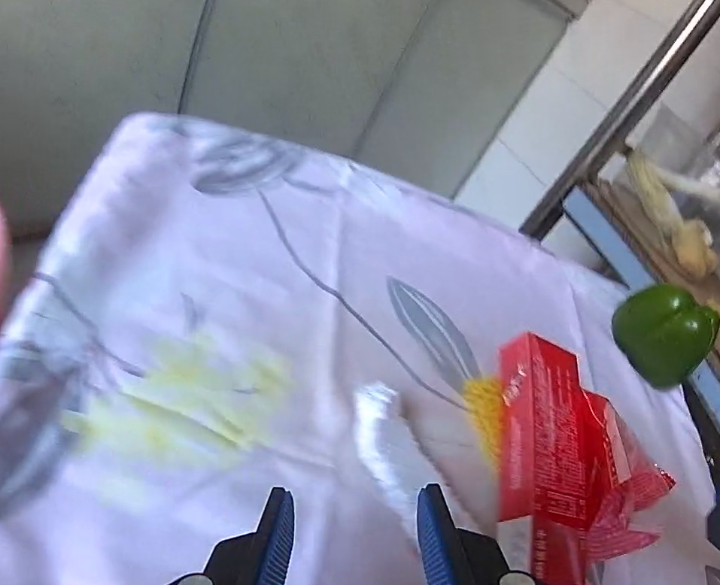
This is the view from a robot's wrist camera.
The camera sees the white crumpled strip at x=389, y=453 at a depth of 20.6 centimeters.
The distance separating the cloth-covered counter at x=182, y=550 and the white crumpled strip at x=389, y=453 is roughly 10.5 centimeters.
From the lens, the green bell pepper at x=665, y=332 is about 32.6 centimeters away.
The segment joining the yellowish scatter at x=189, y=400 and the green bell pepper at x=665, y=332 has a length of 35.7 centimeters.
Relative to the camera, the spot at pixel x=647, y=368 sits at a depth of 34.5 centimeters.
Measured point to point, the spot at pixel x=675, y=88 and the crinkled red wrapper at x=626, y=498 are 91.1 centimeters apart.
